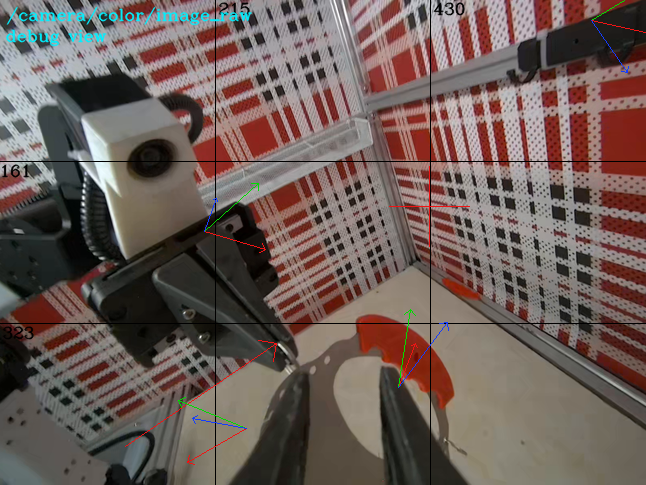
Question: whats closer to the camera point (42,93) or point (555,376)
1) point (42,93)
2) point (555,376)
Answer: 2) point (555,376)

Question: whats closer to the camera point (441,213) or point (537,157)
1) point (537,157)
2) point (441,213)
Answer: 1) point (537,157)

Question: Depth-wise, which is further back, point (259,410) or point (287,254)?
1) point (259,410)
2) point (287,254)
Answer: 2) point (287,254)

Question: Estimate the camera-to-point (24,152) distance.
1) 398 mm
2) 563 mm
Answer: 2) 563 mm

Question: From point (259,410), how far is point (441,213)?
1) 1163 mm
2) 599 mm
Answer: 2) 599 mm

